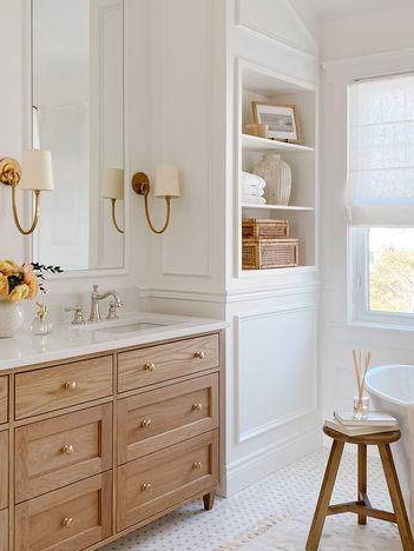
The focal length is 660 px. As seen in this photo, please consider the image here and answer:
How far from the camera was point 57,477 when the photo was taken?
2.37m

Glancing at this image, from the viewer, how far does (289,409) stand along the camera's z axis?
3.80 m

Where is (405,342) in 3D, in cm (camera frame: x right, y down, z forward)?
(113, 38, 379)

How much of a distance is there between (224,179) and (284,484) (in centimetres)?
161

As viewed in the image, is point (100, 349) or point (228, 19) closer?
point (100, 349)

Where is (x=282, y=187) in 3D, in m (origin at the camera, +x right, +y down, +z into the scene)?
(0.44, -0.51, 3.85)

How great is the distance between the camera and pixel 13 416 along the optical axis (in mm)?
2201

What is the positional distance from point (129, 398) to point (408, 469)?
1.25 meters

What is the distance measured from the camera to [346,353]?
403 centimetres

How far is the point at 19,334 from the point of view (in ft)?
8.91

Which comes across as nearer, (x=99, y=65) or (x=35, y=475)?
(x=35, y=475)

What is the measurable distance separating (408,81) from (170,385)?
2.22 meters

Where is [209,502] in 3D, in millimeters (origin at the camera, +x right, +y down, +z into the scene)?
(11, 1067, 3157)

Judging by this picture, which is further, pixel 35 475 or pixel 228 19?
pixel 228 19

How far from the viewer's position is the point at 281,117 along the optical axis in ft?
12.6

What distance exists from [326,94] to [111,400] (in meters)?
2.41

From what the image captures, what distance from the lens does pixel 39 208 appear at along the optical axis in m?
2.91

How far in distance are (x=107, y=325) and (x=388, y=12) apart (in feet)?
7.89

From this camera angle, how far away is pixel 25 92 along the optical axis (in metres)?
2.83

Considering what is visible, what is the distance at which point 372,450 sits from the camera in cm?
385

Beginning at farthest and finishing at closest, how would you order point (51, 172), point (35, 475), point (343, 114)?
point (343, 114), point (51, 172), point (35, 475)

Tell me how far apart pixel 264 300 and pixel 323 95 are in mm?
1385

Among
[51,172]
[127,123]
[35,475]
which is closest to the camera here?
[35,475]
